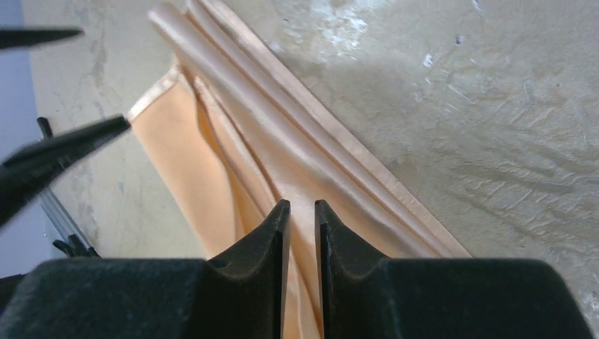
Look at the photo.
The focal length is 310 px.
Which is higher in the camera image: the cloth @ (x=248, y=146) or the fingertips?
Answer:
the cloth @ (x=248, y=146)
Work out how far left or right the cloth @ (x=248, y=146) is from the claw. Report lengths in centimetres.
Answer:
3.7 cm left
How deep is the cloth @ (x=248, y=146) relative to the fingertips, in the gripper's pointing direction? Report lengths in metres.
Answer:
0.064 m
